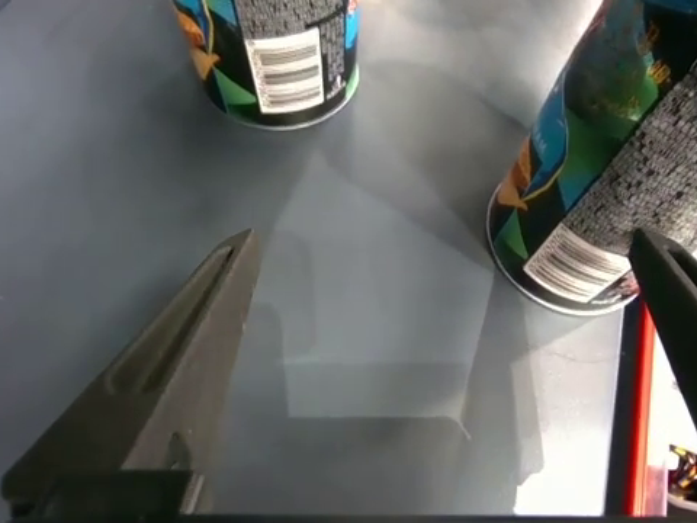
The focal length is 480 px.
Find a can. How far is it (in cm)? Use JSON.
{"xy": [272, 45], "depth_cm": 15.8}
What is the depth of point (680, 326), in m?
0.102
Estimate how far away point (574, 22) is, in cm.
23.7
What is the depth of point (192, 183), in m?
0.180
